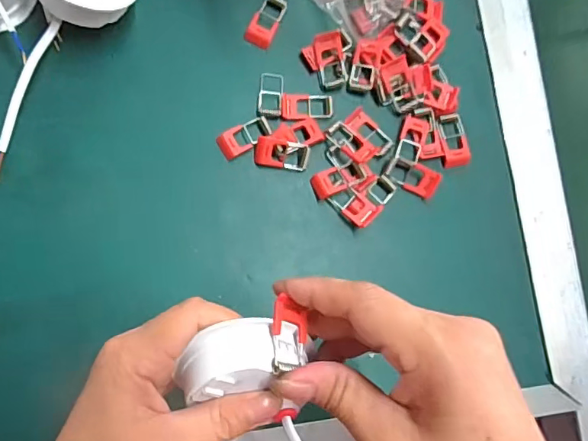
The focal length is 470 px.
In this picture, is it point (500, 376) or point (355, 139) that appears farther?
point (355, 139)

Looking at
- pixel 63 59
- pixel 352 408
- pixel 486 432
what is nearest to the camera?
pixel 486 432

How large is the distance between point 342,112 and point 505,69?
0.130m

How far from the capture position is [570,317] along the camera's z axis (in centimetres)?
35.9

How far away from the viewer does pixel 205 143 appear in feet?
1.071

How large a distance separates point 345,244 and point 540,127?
0.563 feet

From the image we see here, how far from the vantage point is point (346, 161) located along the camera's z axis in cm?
34.4

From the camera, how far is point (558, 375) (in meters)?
0.346

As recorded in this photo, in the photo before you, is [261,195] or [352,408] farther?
[261,195]

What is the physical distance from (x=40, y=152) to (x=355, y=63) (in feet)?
0.734

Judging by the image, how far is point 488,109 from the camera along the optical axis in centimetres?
38.3

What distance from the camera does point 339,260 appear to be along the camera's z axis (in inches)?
13.16

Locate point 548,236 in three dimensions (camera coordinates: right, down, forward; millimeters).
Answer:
(177, 14, 368)

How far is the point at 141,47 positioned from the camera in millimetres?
327

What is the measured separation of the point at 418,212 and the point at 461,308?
2.90 inches

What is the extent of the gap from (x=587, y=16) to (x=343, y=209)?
268 millimetres

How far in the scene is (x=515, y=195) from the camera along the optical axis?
369 millimetres

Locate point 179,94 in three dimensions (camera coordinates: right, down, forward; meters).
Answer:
(-0.080, -0.084, 0.327)

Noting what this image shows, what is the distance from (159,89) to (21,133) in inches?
3.71

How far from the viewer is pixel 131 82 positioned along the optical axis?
0.316m

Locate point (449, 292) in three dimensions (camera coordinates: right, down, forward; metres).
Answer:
(0.106, 0.053, 0.348)

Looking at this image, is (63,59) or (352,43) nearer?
(63,59)

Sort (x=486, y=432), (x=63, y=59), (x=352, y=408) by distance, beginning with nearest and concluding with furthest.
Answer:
(x=486, y=432) < (x=352, y=408) < (x=63, y=59)
